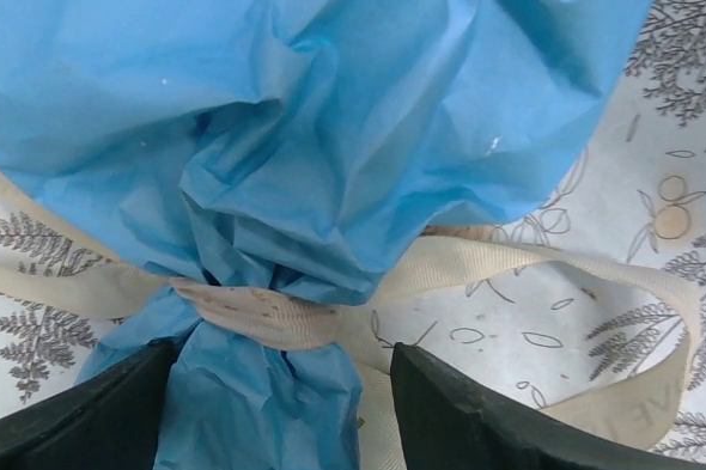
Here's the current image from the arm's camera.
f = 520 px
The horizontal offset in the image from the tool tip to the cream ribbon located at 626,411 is 11.2 centimetres to the right.
